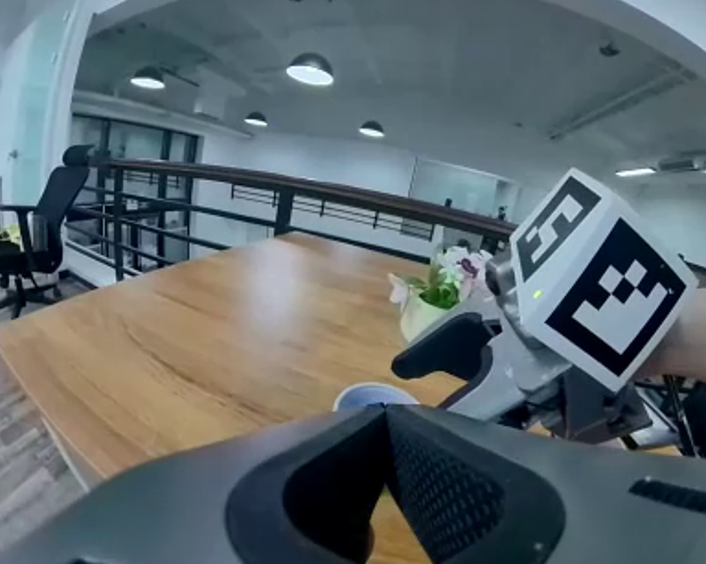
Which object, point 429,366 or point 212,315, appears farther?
point 212,315

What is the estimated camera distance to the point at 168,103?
4.165m

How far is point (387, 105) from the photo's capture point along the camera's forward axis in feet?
16.377

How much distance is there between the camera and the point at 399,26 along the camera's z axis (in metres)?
2.899

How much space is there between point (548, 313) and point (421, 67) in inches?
204.64

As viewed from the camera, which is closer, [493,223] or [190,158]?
[493,223]

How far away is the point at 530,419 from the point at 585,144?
6.672m

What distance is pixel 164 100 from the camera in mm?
4008

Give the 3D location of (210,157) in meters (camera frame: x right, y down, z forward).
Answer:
(-3.561, -3.047, 6.176)

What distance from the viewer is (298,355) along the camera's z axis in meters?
0.383

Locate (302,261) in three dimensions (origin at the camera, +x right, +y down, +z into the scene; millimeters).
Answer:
(-144, -57, 785)

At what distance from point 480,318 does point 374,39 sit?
15.721ft

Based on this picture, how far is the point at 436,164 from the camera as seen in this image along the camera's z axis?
5.451m

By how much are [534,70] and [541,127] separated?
1.770 metres

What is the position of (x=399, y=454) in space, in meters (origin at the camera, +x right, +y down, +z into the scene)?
(0.017, 0.066, 0.094)

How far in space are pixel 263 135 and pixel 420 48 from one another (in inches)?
166.40

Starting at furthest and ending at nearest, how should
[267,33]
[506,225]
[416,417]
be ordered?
[267,33] → [506,225] → [416,417]

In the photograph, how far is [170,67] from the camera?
3.556 m

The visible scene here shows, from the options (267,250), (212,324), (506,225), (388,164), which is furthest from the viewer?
(388,164)

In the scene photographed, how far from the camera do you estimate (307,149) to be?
19.772 ft

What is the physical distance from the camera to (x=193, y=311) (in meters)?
0.427

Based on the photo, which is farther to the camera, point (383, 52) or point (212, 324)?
point (383, 52)

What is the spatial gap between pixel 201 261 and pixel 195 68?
17.845 feet
